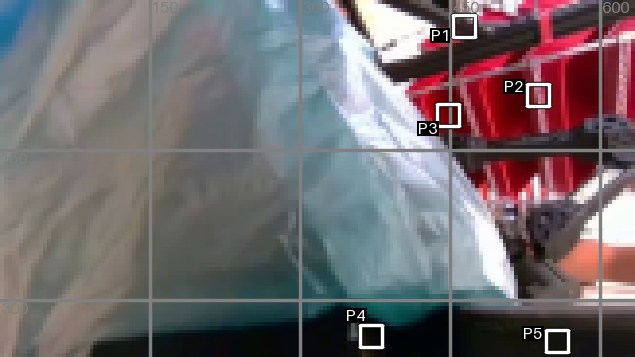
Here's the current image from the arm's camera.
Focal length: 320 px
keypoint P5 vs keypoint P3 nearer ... keypoint P5
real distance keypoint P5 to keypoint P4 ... 4 centimetres
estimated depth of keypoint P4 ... 7 centimetres
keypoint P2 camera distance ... 189 centimetres
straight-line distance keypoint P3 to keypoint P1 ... 182 centimetres
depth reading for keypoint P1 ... 53 centimetres
